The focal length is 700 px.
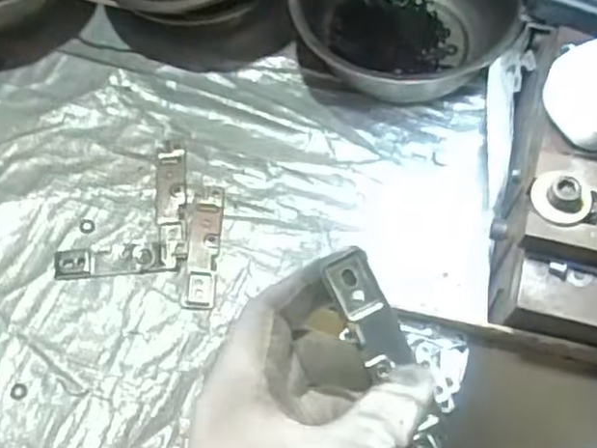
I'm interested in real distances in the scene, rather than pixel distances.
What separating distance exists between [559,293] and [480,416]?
0.07 meters

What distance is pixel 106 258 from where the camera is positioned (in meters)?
0.47

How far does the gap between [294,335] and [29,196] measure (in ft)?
0.92

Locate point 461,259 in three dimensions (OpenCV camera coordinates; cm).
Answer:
(11.1, 2.4, 46.9)

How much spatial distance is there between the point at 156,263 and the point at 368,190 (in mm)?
154

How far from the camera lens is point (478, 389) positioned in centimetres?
35.7

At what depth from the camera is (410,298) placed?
17.85 inches

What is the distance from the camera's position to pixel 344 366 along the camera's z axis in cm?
28.3

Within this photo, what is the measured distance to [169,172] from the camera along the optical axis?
1.620ft

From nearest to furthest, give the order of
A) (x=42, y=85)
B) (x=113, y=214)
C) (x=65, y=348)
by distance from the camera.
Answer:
(x=65, y=348) → (x=113, y=214) → (x=42, y=85)

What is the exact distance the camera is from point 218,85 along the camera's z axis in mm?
527

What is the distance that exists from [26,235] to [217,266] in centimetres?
13.3

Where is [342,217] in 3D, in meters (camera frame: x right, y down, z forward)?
(0.031, -0.004, 0.480)

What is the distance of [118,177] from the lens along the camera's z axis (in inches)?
19.62

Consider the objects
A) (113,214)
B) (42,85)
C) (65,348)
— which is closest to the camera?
(65,348)

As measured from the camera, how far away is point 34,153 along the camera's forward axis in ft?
1.67

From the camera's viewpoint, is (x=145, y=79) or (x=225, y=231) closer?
(x=225, y=231)

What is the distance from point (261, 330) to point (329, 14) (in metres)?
0.35

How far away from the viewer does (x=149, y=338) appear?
0.45 meters

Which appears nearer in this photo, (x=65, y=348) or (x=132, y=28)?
(x=65, y=348)

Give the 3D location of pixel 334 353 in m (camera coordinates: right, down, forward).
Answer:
(0.015, 0.054, 0.284)

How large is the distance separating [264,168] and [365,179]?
7.1 cm

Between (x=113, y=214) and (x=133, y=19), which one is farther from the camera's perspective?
(x=133, y=19)
